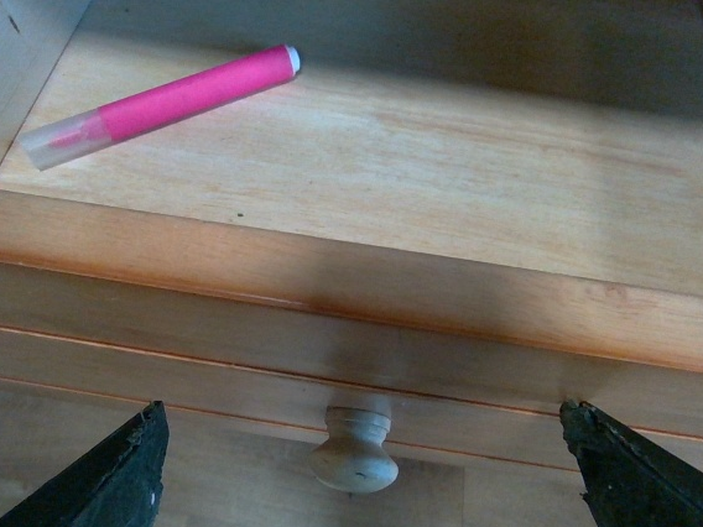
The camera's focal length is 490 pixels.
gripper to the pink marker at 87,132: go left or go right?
left
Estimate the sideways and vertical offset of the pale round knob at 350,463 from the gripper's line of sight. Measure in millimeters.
1 left and 19 down
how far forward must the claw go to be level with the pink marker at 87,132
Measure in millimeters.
132
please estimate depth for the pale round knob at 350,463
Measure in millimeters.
114
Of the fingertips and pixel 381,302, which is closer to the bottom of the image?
the fingertips
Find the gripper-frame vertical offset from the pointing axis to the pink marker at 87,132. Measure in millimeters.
30 up
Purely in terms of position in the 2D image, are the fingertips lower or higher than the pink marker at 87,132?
lower
